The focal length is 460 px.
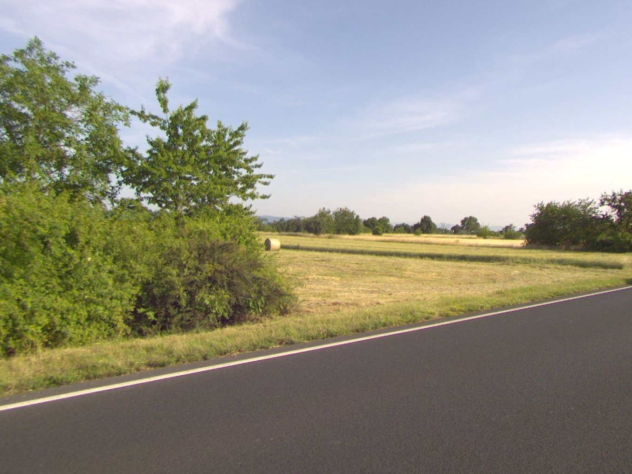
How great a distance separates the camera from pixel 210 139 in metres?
17.8

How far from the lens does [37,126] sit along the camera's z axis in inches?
617

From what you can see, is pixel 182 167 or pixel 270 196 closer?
pixel 182 167

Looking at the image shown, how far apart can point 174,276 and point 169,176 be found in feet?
26.3

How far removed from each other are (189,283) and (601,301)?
1014 centimetres

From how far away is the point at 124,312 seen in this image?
7.95 metres

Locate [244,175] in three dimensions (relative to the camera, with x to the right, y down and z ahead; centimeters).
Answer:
(-271, -225, 1740)

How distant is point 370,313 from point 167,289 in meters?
4.02

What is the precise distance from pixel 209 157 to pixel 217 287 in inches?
341

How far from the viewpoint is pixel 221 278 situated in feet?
29.7

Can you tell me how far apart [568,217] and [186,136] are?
225ft

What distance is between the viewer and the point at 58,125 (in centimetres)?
1767

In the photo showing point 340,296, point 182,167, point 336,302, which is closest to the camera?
point 336,302

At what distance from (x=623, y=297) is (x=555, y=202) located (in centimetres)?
6737

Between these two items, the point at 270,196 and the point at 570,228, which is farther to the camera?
the point at 570,228

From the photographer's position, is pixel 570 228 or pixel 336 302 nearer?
pixel 336 302

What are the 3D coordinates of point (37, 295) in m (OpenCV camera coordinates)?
(-4.16, 0.83, 6.78)

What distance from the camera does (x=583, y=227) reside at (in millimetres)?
66870

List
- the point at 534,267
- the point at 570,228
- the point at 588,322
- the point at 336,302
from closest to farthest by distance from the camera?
the point at 588,322, the point at 336,302, the point at 534,267, the point at 570,228

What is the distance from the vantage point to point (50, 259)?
7.22 meters

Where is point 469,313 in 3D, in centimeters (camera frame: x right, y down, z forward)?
(322, 155, 981)

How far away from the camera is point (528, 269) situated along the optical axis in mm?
31717

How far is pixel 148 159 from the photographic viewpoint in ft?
55.6
